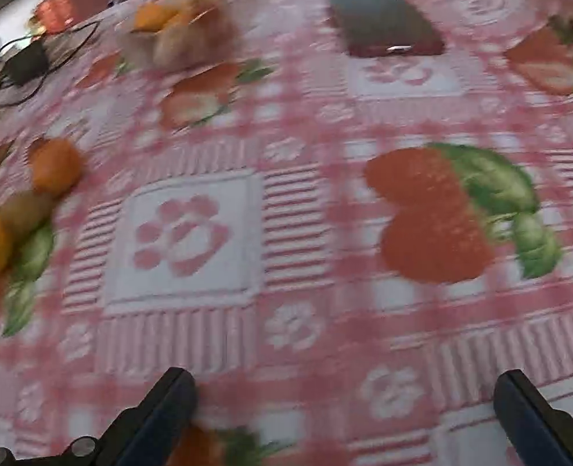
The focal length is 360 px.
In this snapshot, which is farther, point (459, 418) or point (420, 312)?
point (420, 312)

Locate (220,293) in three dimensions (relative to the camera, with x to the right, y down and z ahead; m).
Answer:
(-0.026, 0.023, 0.137)

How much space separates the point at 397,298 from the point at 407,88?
0.473 ft

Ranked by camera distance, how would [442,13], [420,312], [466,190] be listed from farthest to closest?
[442,13]
[466,190]
[420,312]

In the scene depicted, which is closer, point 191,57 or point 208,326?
point 208,326

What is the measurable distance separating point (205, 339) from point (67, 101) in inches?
11.78

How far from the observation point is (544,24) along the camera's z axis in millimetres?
201

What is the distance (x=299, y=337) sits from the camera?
12.2 cm

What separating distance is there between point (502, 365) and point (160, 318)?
0.13 m

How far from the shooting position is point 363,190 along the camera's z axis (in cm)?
15.7

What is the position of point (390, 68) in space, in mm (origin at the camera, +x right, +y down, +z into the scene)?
(67, -115, 222)

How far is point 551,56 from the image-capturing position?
0.19 meters

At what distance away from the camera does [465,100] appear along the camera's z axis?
0.19 meters

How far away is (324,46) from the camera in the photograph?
25.2 cm

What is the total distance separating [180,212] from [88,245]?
55 millimetres

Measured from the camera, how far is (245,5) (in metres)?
0.23

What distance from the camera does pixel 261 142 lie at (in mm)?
188

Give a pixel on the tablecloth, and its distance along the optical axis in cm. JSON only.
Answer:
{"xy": [339, 336], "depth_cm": 12.0}
